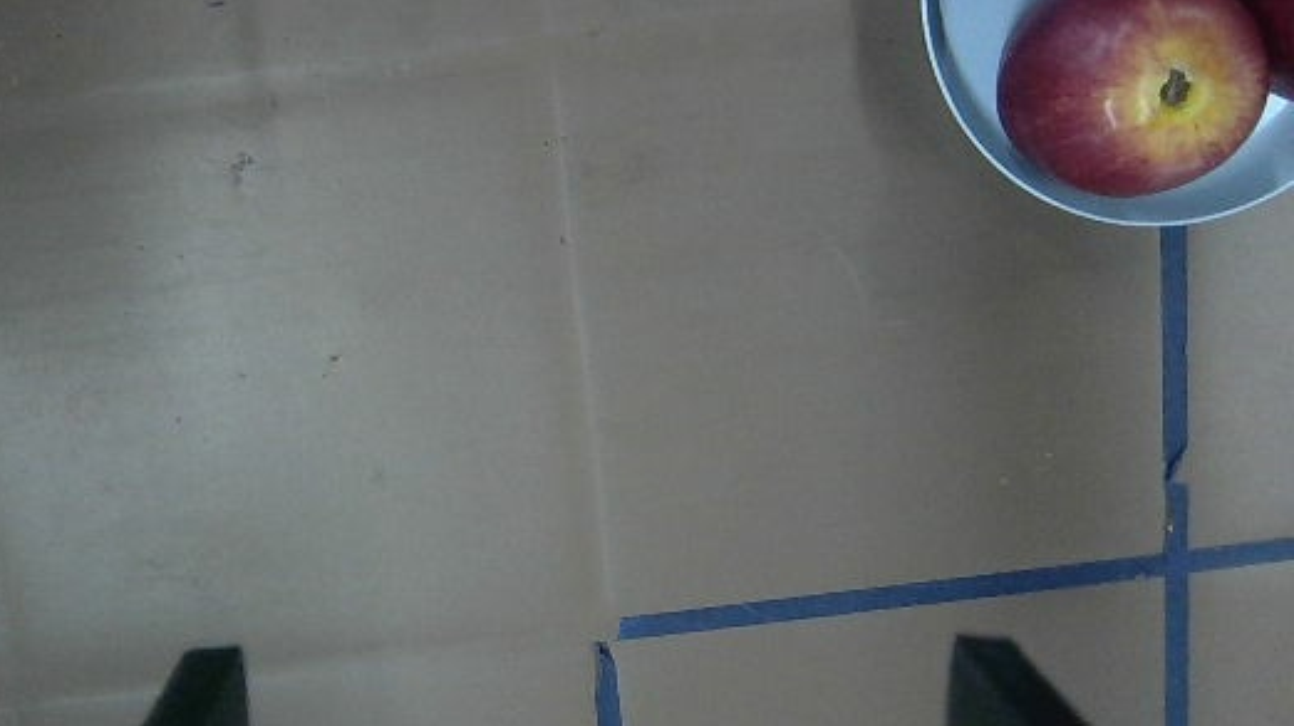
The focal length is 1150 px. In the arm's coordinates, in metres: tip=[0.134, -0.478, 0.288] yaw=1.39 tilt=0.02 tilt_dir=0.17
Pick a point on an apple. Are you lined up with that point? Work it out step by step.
Apple: pixel (1131, 83)
Going straight down, the gripper lands at: (538, 317)
Offset right in the picture: about 0.188 m
Offset up in the picture: about 0.084 m
Picture right, in the arm's axes = (cos(yaw), sin(yaw)) = (cos(1.39), sin(1.39)) = (0.180, 0.984)
Picture up, in the arm's axes = (-sin(yaw), cos(yaw)) = (-0.984, 0.180)
Move = offset right * picture right + offset up * picture up = 0.188 * (0.180, 0.984) + 0.084 * (-0.984, 0.180) = (-0.049, 0.200) m
Goal = tip + move = (0.134, -0.478) + (-0.049, 0.200) = (0.085, -0.278) m
Distance to move = sqrt((-0.049)^2 + 0.200^2) = 0.206 m
Lined up (within 0.02 m)? 0.206 >= 0.02, so no
